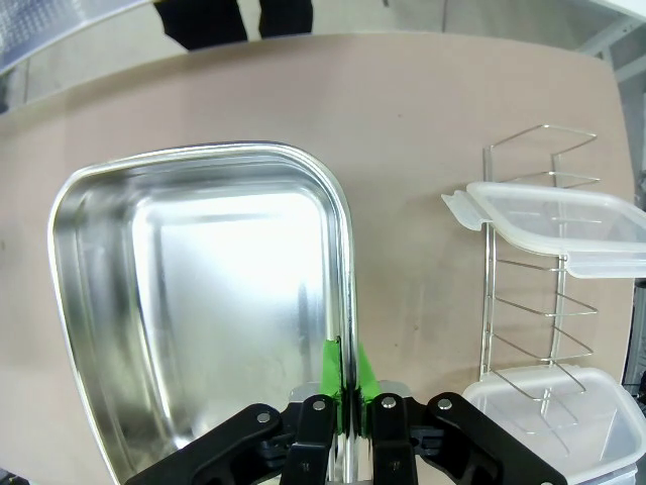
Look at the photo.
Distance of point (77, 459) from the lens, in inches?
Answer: 15.0 inches
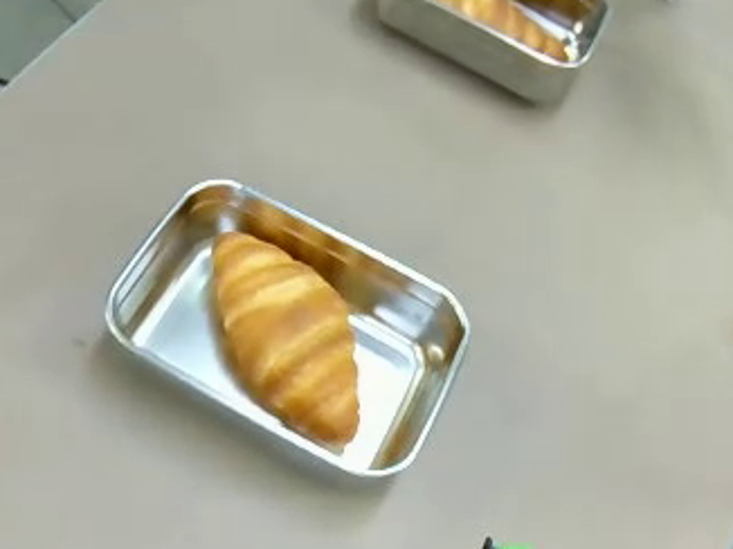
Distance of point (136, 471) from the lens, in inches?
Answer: 16.8 inches
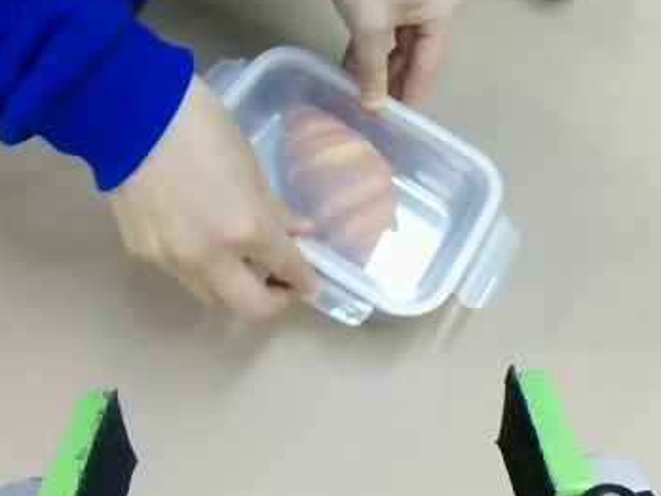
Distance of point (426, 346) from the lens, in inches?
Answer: 18.1 inches
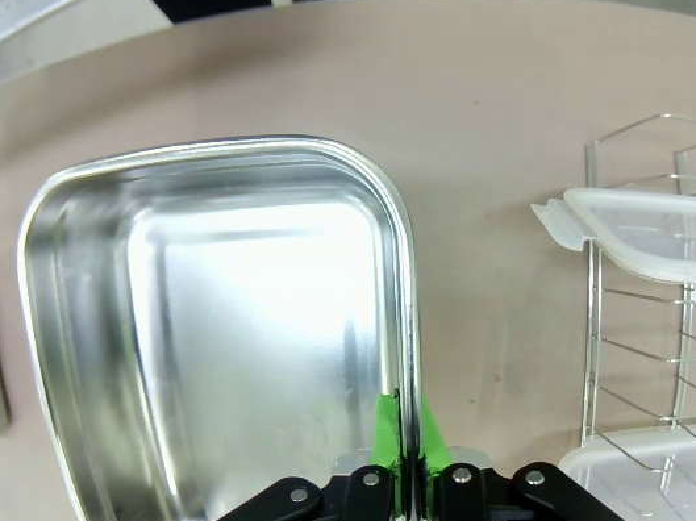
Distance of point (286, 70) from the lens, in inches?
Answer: 13.7 inches
